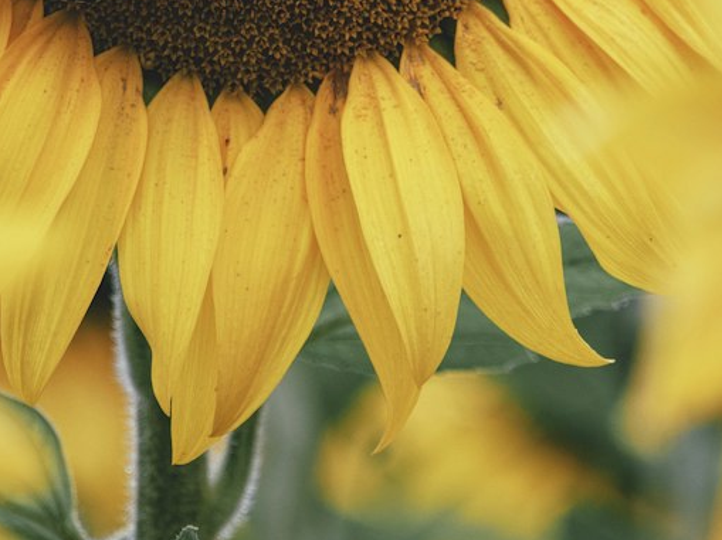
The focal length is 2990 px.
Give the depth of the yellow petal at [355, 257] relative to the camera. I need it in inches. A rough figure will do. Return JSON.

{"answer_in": 22}

